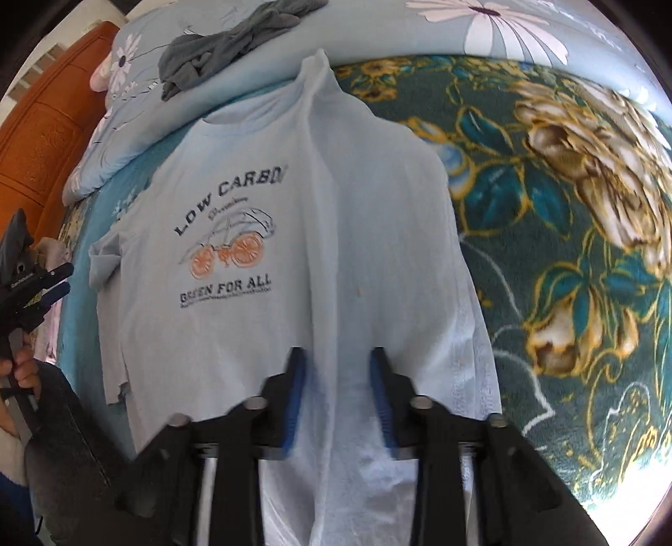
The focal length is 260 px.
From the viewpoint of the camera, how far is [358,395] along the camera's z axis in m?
0.124

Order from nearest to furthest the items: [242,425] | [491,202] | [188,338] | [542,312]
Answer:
1. [242,425]
2. [542,312]
3. [491,202]
4. [188,338]

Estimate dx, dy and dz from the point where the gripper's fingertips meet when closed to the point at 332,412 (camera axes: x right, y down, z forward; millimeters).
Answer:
(-3, 26, -9)

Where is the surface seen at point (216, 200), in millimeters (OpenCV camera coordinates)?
(-99, -74, 192)

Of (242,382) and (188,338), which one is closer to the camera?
(242,382)

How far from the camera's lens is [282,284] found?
0.501 feet

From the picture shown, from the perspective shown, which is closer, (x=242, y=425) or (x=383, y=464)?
(x=242, y=425)

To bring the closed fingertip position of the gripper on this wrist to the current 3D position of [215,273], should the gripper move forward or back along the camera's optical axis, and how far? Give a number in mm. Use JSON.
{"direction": "forward", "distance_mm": 42}

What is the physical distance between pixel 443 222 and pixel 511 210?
5.0 centimetres

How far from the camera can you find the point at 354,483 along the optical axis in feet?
0.358

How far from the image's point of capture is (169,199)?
21.9 cm

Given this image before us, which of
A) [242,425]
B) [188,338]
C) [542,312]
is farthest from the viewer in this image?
[188,338]

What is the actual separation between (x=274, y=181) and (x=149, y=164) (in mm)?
323

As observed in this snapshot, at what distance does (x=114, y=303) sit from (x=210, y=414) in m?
0.212

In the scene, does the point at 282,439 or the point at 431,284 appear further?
the point at 431,284

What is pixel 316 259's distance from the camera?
0.137 meters

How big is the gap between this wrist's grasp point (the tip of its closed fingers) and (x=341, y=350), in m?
0.005

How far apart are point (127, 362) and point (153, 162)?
0.314 metres

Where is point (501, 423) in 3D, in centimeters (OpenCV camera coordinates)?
(5.4, 4.3, 6.2)

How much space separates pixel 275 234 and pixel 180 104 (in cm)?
32.0

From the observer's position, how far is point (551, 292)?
0.107m

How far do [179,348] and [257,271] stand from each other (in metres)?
0.088

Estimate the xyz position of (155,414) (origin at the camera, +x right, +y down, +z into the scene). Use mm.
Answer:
(-147, 103, 155)

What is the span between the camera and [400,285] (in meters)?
0.131

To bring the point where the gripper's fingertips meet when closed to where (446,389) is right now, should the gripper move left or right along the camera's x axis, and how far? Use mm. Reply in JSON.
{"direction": "right", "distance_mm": 53}

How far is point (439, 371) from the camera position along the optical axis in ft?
0.369

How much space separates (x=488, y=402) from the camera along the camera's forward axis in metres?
0.105
